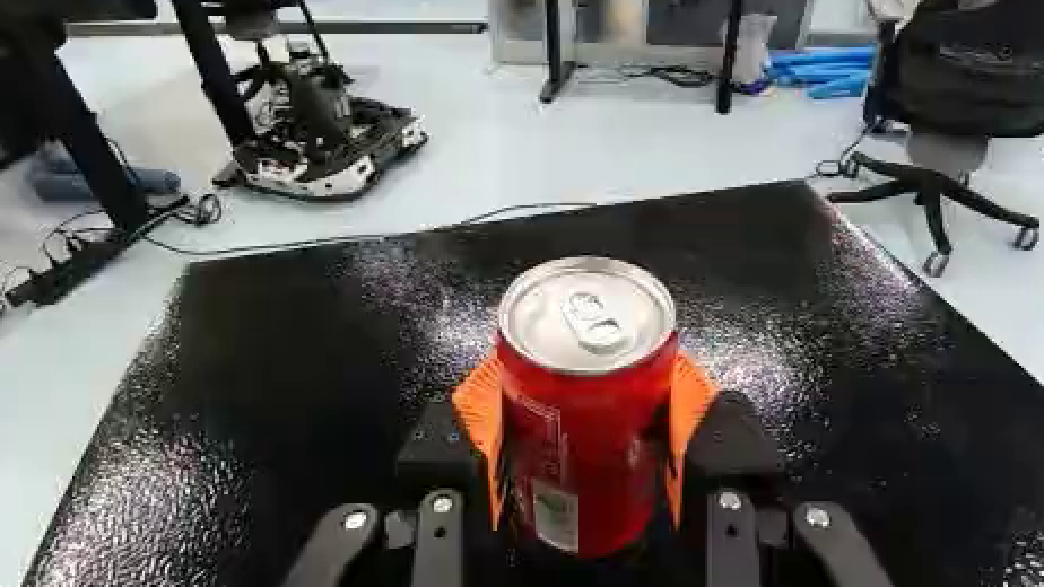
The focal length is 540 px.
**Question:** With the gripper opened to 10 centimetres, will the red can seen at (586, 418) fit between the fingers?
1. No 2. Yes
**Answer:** 2. Yes

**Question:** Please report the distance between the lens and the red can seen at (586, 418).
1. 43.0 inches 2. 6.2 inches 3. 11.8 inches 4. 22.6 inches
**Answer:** 2. 6.2 inches

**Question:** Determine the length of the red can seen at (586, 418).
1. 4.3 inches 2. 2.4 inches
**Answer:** 1. 4.3 inches

